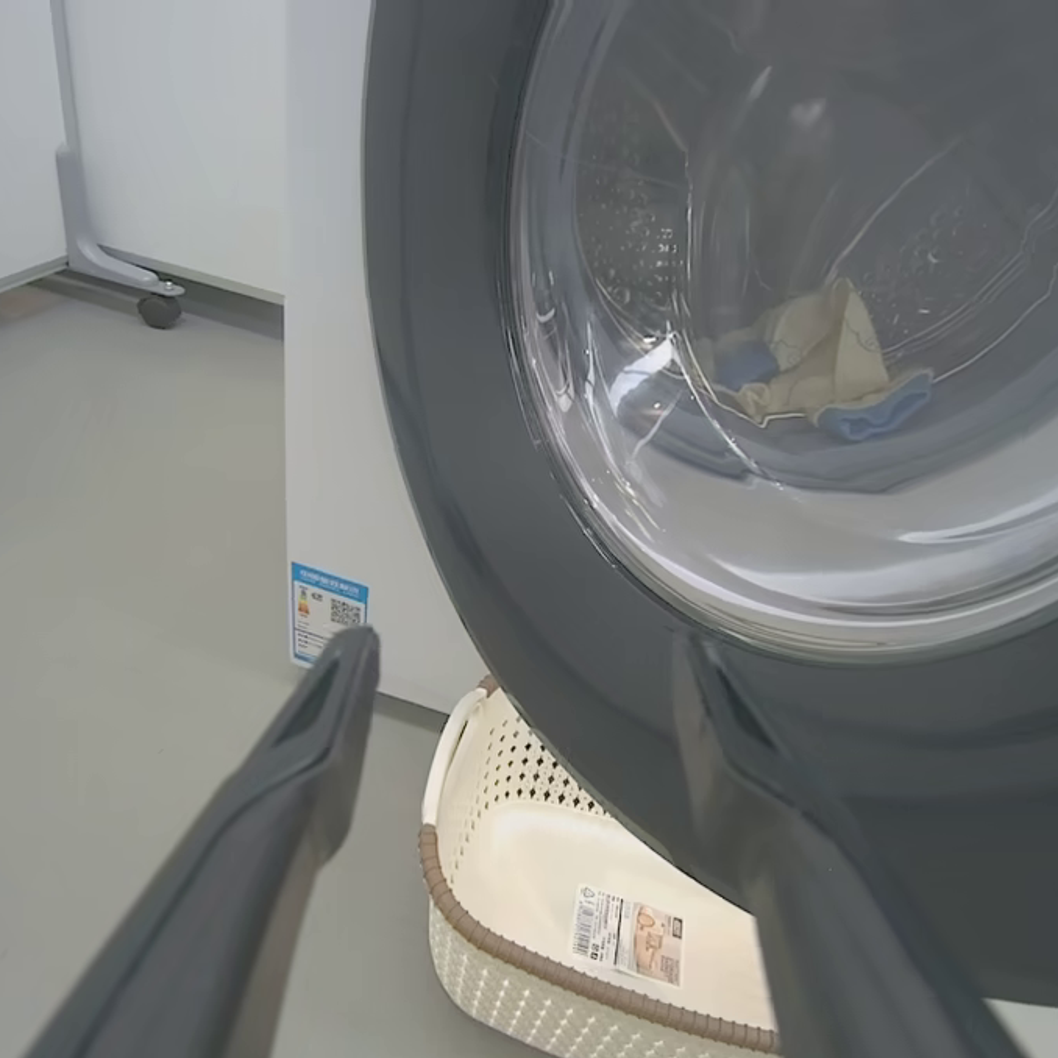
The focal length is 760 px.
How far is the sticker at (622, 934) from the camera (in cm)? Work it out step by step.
Real span ≈ 7.8 cm
Opposite edges: (573, 919), (681, 952)
Span in pixels = sqrt((681 - 573)^2 + (952 - 919)^2) = 113 px
Depth = focal length * real span / span in pixels = 760 * 7.8 / 113 = 52.5 cm
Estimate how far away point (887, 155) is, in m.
0.385
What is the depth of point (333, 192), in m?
0.415
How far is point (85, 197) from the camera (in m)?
1.120
